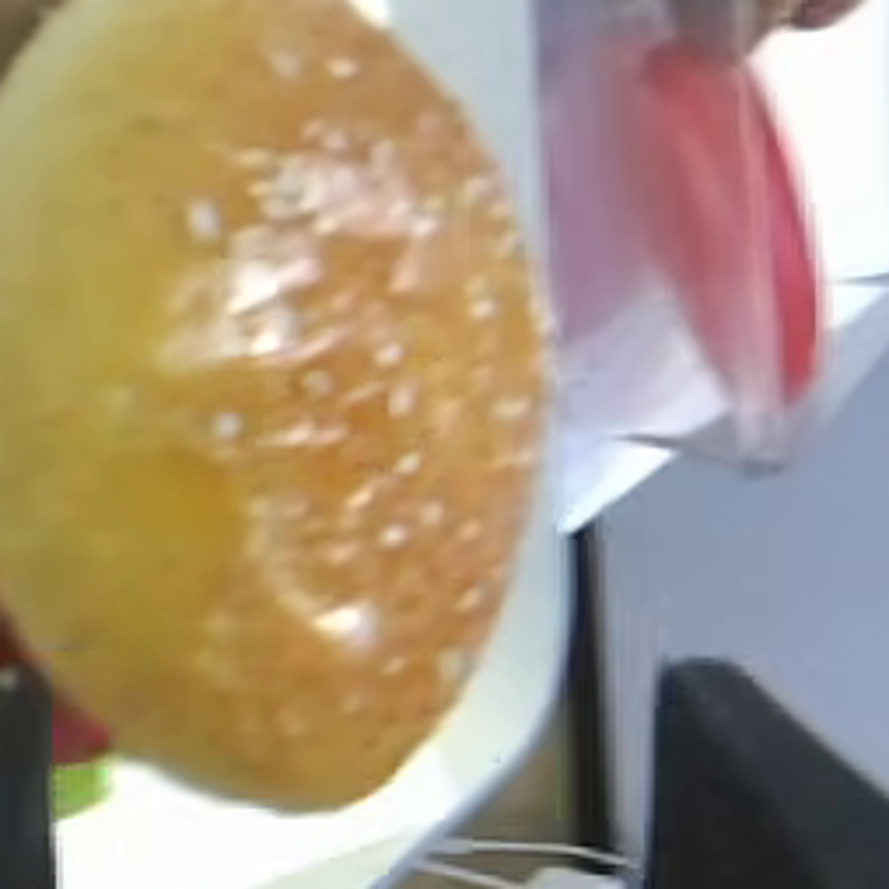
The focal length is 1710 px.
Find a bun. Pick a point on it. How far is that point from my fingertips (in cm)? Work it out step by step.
Where the fingertips would meet: at (351, 854), depth ≈ 12.1 cm
Bun: at (229, 442), depth ≈ 15.2 cm
Ahead = object depth − fingertip depth = 15.2 − 12.1 = 3.1 cm
Right of the fingertips ≈ -1.1 cm
Down from the fingertips ≈ -2.9 cm
Distance = √(ahead² + right² + down²) = √(3.1² + (-1.1)² + (-2.9)²) = 4.4 cm
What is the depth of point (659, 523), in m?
2.071
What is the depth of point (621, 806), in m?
2.284
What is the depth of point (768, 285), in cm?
36.4
